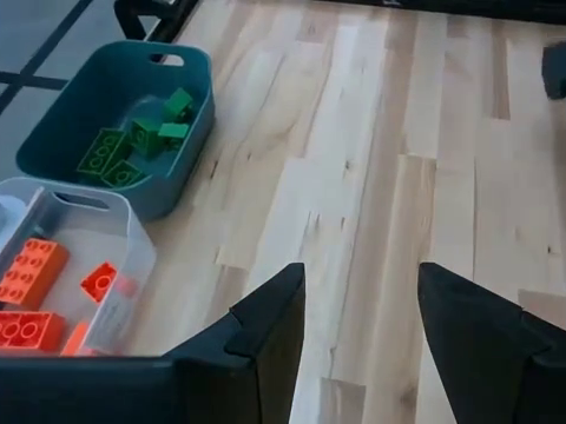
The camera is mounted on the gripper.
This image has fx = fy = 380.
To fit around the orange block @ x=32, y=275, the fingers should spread 4.0 centimeters.
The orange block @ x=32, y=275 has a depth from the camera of 36.2 centimeters.
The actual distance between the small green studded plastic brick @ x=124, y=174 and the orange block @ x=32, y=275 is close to 13.8 centimeters.
